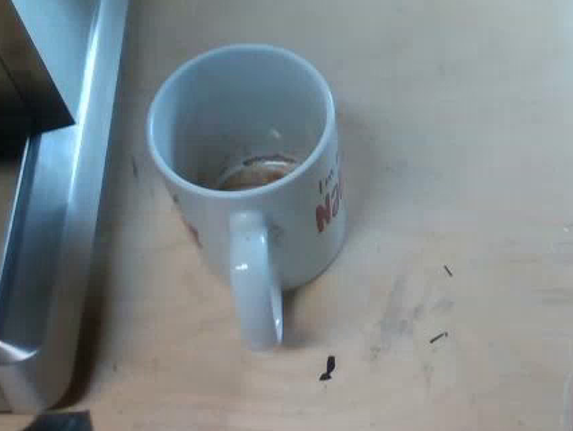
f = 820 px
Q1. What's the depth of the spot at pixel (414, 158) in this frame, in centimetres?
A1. Somewhere near 45.5 cm.

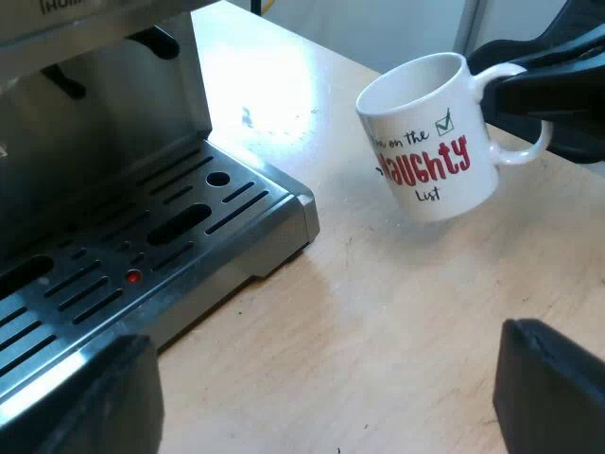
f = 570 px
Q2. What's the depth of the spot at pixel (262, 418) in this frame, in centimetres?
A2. Somewhere near 38.2 cm.

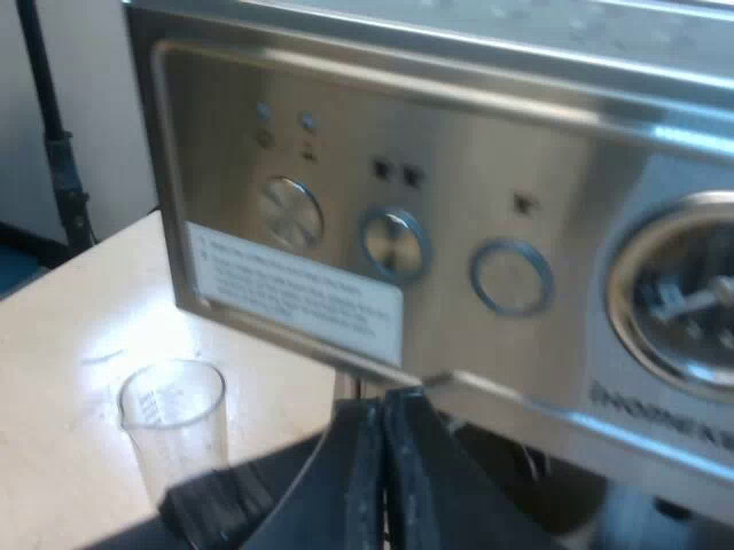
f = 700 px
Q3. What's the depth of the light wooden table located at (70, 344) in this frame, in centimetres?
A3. Somewhere near 56.0 cm.

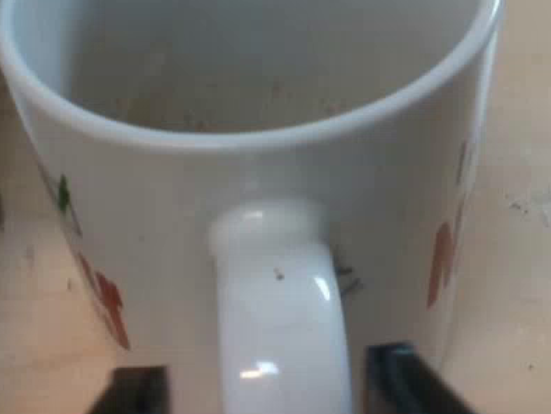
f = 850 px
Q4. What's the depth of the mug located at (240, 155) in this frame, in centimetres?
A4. Somewhere near 11.9 cm.

